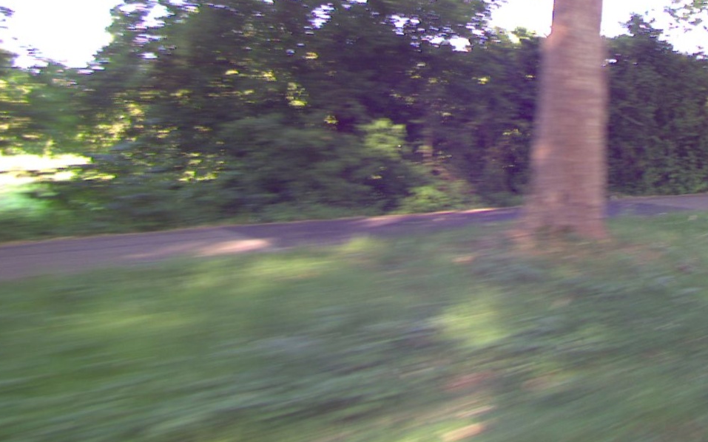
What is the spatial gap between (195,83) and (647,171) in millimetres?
10489

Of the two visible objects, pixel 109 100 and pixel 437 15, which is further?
pixel 109 100

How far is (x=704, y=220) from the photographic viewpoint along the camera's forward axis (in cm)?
984

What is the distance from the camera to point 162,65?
15.4 meters

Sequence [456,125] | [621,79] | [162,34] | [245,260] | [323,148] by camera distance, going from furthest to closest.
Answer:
1. [621,79]
2. [456,125]
3. [162,34]
4. [323,148]
5. [245,260]

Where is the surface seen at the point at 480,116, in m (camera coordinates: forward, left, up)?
(14.55, -2.54, 2.02)

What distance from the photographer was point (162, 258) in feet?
24.5

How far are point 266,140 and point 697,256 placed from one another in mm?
9062

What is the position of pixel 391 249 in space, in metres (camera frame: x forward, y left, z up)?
(7.51, -0.39, -0.27)

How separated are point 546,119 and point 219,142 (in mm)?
7825

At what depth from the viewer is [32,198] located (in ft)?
38.5

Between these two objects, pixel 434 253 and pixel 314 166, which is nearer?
pixel 434 253

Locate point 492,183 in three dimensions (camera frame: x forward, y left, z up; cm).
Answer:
(1475, -282, 71)

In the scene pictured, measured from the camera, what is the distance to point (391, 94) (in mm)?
15312

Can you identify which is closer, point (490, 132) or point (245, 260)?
point (245, 260)

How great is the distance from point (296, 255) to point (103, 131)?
11684 millimetres

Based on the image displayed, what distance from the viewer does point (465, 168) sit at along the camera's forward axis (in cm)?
1513

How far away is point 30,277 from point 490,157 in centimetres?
1034

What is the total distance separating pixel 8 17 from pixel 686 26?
15580mm

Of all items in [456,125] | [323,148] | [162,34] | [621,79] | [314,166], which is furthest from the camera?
[621,79]

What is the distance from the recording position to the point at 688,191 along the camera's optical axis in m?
17.1

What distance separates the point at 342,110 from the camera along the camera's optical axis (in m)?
14.0

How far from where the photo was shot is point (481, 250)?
7.57 m
